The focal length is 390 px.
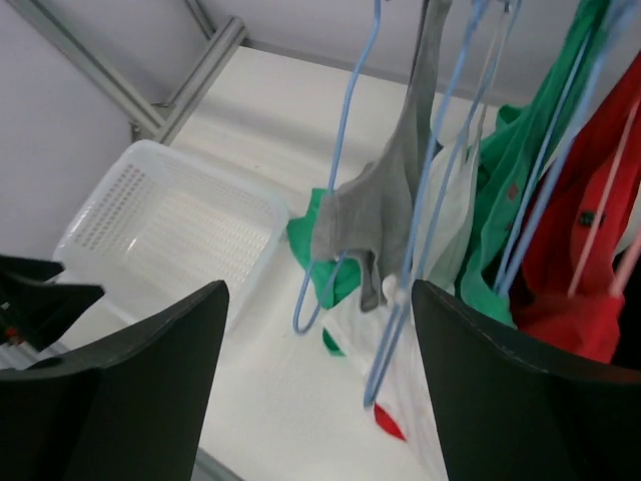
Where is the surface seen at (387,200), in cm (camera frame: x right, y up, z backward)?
(6.2, 4.2, -36.8)

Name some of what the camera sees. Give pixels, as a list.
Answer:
- hangers [341, 137]

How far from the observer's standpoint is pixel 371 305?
1.602ft

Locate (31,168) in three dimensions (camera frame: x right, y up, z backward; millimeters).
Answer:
(-506, 134, -675)

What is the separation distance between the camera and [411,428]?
49.5 centimetres

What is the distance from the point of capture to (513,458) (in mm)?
74

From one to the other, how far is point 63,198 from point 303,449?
2.090 ft

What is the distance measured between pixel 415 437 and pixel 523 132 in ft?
1.288

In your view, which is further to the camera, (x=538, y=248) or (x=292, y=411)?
(x=292, y=411)

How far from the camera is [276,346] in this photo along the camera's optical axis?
0.606 m

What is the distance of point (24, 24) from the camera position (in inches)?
23.09

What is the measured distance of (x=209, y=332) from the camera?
128 mm

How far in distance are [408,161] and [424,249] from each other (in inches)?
3.33

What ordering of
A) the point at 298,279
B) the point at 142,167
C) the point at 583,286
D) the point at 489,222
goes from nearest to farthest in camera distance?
the point at 583,286 < the point at 489,222 < the point at 298,279 < the point at 142,167

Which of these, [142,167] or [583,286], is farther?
[142,167]

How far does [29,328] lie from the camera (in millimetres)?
364

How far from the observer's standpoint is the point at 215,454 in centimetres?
56.8

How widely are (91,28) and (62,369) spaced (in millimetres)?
822
